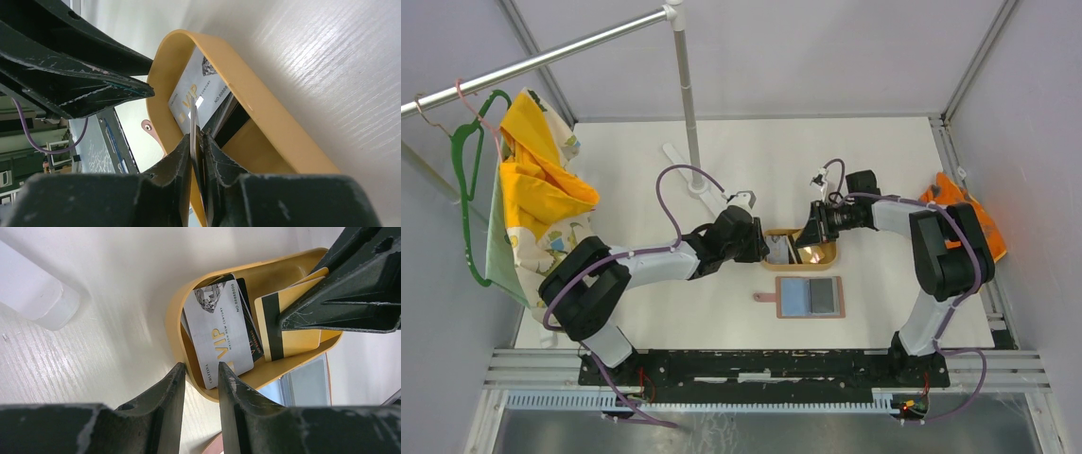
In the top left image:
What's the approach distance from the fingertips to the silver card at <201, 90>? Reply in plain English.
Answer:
In the pointing direction, the distance still to close between the jaws and the silver card at <201, 90> is 4.6cm.
